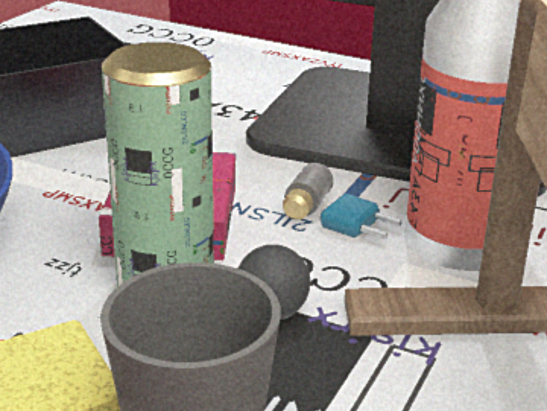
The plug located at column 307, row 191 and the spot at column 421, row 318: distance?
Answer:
13.5 cm.
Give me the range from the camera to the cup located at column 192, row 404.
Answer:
32.7 cm.
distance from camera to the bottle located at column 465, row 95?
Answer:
48.5 cm.
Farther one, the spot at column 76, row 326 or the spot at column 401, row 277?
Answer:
The spot at column 401, row 277.
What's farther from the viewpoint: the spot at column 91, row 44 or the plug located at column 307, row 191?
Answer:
The spot at column 91, row 44.
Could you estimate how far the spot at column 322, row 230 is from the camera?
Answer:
57.2 cm.
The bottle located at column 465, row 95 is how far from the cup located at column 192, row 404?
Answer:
24.2 cm.
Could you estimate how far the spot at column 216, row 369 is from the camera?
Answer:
31.9 cm.
